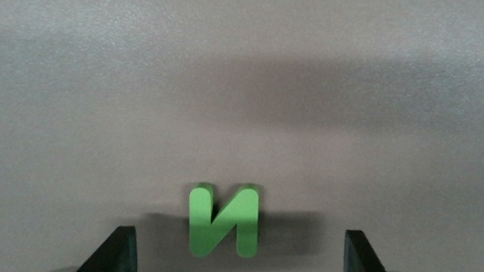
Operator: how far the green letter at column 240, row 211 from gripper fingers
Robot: 0.8 in
